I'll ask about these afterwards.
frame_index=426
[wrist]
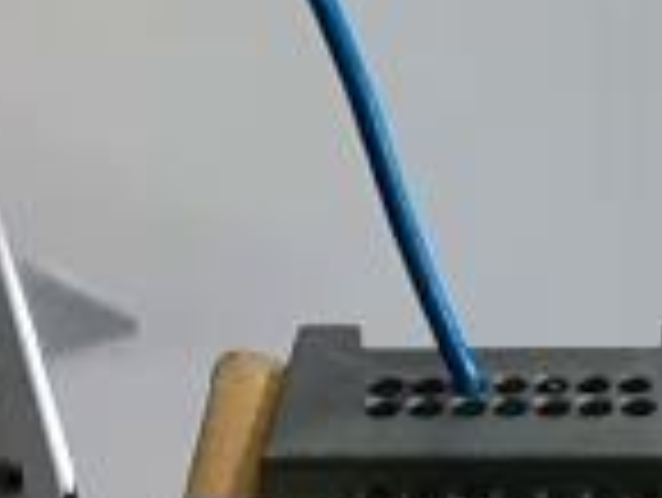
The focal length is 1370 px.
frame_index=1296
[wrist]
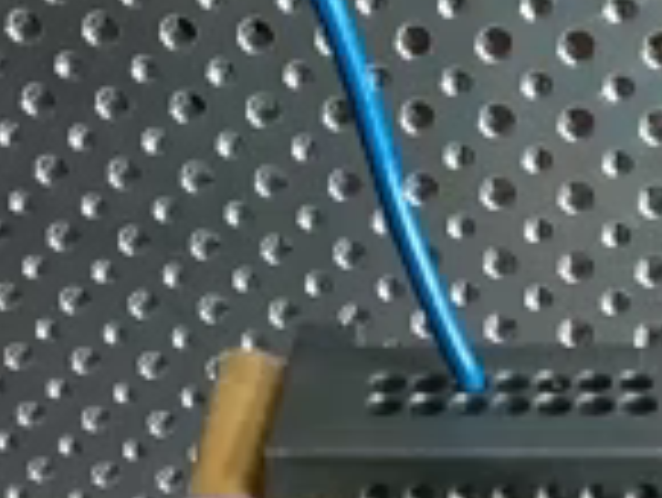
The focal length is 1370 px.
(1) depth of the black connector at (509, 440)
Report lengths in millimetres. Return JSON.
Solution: {"answer_mm": 112}
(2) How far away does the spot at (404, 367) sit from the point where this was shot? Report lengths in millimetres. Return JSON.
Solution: {"answer_mm": 123}
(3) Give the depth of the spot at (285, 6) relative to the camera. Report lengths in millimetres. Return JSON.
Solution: {"answer_mm": 336}
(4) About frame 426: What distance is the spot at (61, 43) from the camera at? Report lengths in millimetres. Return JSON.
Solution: {"answer_mm": 1015}
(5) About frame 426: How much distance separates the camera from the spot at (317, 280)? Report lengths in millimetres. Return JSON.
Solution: {"answer_mm": 1055}
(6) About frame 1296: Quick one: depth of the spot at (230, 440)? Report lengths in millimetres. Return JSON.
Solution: {"answer_mm": 121}
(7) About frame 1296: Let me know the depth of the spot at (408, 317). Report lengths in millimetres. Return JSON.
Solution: {"answer_mm": 372}
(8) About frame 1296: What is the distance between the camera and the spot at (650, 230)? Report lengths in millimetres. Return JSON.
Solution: {"answer_mm": 340}
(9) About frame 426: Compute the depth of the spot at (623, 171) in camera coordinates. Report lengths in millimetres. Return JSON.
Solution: {"answer_mm": 1146}
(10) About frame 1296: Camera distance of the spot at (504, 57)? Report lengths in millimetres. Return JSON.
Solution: {"answer_mm": 330}
